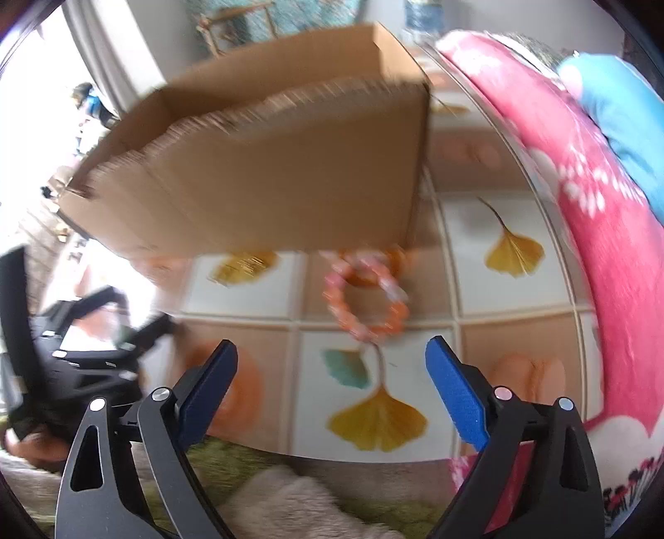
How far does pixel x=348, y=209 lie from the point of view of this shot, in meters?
0.111 m

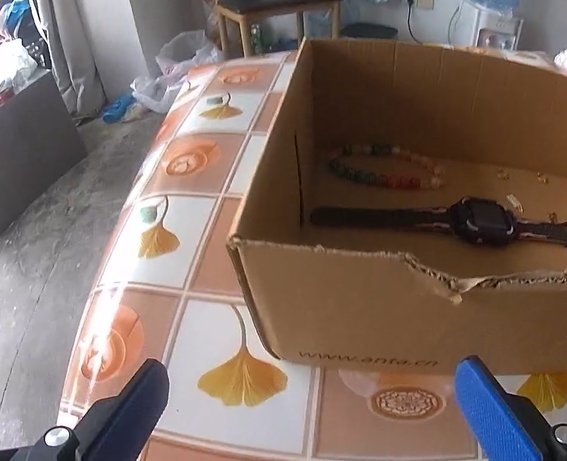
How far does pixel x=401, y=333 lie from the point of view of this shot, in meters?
0.148 m

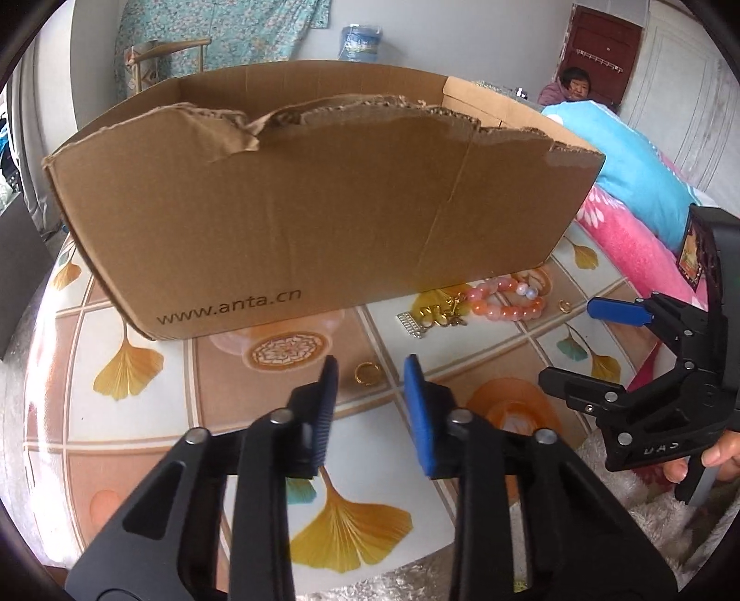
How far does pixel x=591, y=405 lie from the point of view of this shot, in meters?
0.103 m

